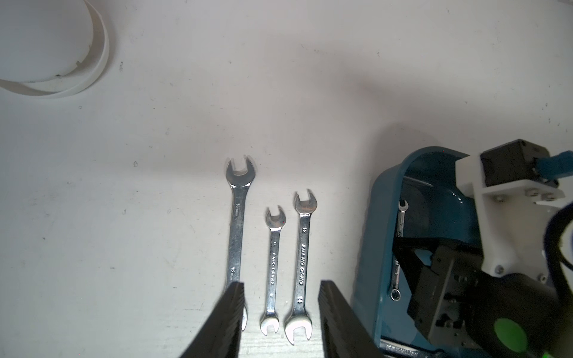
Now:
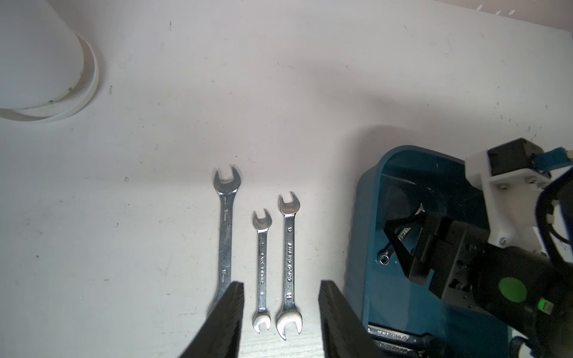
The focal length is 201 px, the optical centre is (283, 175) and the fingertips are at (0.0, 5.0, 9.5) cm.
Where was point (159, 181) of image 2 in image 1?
[169, 169]
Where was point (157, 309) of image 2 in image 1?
[163, 302]
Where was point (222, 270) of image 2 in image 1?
[231, 267]
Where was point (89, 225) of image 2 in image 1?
[96, 210]
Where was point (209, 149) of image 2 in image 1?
[223, 138]
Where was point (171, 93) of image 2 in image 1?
[185, 73]
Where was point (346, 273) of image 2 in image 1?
[355, 282]
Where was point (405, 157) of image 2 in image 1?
[433, 159]
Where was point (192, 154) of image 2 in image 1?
[204, 142]
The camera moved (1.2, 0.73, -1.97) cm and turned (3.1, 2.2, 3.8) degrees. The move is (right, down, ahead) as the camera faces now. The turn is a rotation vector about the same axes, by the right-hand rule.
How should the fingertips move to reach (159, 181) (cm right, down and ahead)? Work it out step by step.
Match in image 1: (169, 169)
Lens distortion: small
With the camera's turn undone = (169, 169) rotated by (-3.1, -2.2, -3.8) degrees = (159, 188)
Shift in y = 188 - 181 = 7 px, too small to triangulate
Depth ≈ 23.8 cm
Right of the camera = (x - centre x) × depth / focal length = (159 - 283) × 23.8 / 201 = -14.7 cm
Down from the camera = (y - centre y) × depth / focal length = (181 - 175) × 23.8 / 201 = 0.7 cm
Offset = (right, down, depth) - fingertips = (-14.7, 0.7, 23.8) - (0.0, 5.0, 9.5) = (-14.7, -4.3, 14.3) cm
Between the fingers? no
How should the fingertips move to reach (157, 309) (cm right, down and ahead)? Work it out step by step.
Match in image 1: (163, 302)
Lens distortion: small
With the camera's turn undone = (163, 302) rotated by (-3.1, -2.2, -3.8) degrees = (157, 330)
Shift in y = 330 - 309 = 21 px
Pixels from centre = 330 - 175 = 155 px
Depth = (focal length × move down - pixels from centre × move ahead) / shift = (201 × 0.73 - 155 × (-1.97)) / 21 = (146.73 - (-305.35)) / 21 = 452.08 / 21 = 21.5 cm
Right of the camera ≈ -13.5 cm
Down from the camera ≈ 13.5 cm
Offset = (right, down, depth) - fingertips = (-13.5, 13.5, 21.5) - (0.0, 5.0, 9.5) = (-13.5, 8.5, 12.0) cm
Between the fingers? no
